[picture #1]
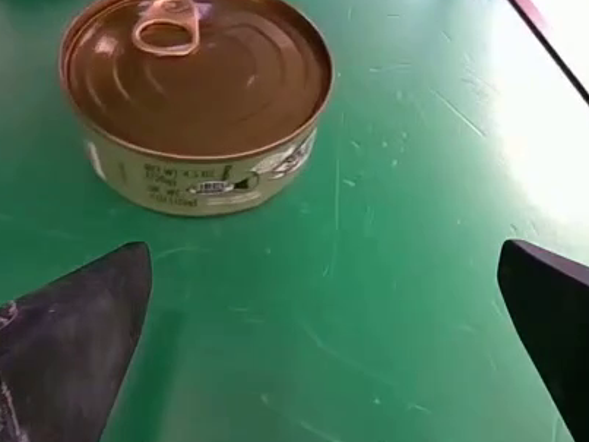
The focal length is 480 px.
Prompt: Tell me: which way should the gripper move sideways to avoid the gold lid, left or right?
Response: Right.

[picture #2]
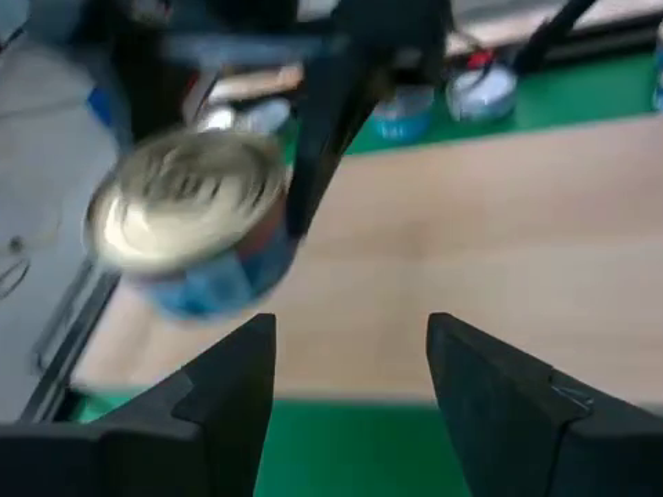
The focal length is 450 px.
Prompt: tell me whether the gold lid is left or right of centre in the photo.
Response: Left.

